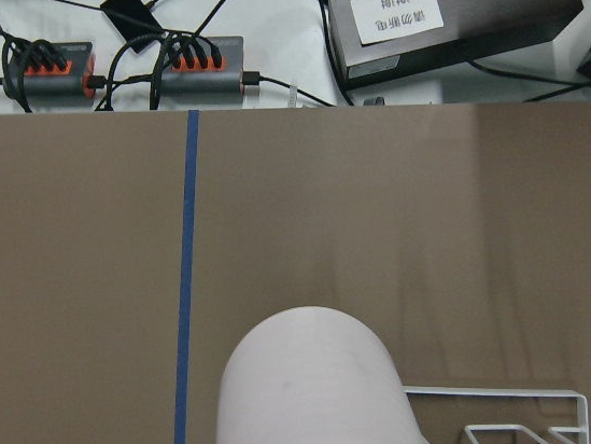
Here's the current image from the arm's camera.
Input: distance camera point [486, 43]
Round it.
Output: approx. 49 cm
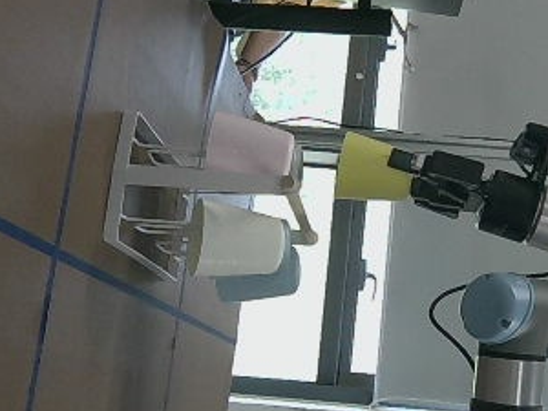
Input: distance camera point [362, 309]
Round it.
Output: approx. 283 cm
